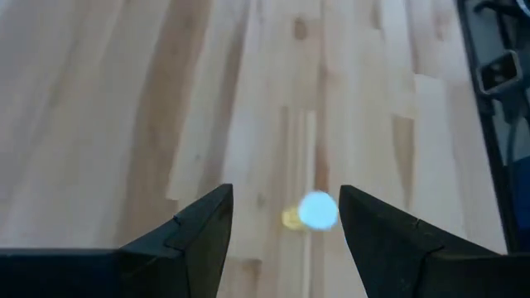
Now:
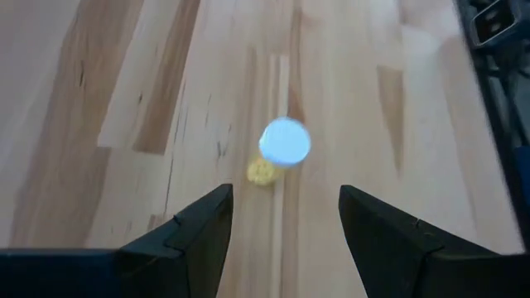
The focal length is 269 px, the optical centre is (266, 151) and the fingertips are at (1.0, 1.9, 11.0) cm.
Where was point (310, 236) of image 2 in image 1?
[332, 272]
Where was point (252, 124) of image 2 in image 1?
[285, 178]
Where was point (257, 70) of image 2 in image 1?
[289, 129]
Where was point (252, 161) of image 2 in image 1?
[286, 210]
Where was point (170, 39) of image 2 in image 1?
[217, 104]
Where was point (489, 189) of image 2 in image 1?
[487, 227]
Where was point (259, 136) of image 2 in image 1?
[291, 188]
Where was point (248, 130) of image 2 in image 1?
[282, 183]
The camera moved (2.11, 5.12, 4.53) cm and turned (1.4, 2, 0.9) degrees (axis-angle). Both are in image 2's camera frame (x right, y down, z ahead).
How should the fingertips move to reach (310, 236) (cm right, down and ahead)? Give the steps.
In image 1: (332, 272)
Lens distortion: small
With the camera's turn undone = (332, 272) rotated by (-1.4, -2, -0.9) degrees = (325, 278)
Disparity in y = 278 - 236 = 42 px
Pixels from centre = 278 - 151 = 127 px
Depth = (focal length × move down - pixels from centre × move ahead) / disparity = (269 × 5.12 - 127 × 4.53) / 42 = (1377.28 - 575.31) / 42 = 801.97 / 42 = 19.1 cm
Right of the camera = (x - centre x) × depth / focal length = (310 - 266) × 19.1 / 269 = 3.1 cm
Down from the camera = (y - centre y) × depth / focal length = (236 - 151) × 19.1 / 269 = 6.0 cm
Offset = (right, down, depth) - fingertips = (3.1, 6.0, 19.1) - (1.0, 1.9, 11.0) = (2.1, 4.1, 8.1) cm
Would the fingertips close on that exact spot? no
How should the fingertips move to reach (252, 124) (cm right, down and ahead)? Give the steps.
In image 1: (285, 178)
Lens distortion: small
With the camera's turn undone = (285, 178) rotated by (-1.4, -2, -0.9) degrees = (276, 184)
Disparity in y = 184 - 124 = 60 px
Pixels from centre = 184 - 151 = 33 px
Depth = (focal length × move down - pixels from centre × move ahead) / disparity = (269 × 5.12 - 33 × 4.53) / 60 = (1377.28 - 149.49) / 60 = 1227.79 / 60 = 20.5 cm
Right of the camera = (x - centre x) × depth / focal length = (252 - 266) × 20.5 / 269 = -1.1 cm
Down from the camera = (y - centre y) × depth / focal length = (124 - 151) × 20.5 / 269 = -2.1 cm
Offset = (right, down, depth) - fingertips = (-1.1, -2.1, 20.5) - (1.0, 1.9, 11.0) = (-2.1, -4.0, 9.5) cm
Would the fingertips close on that exact spot? no
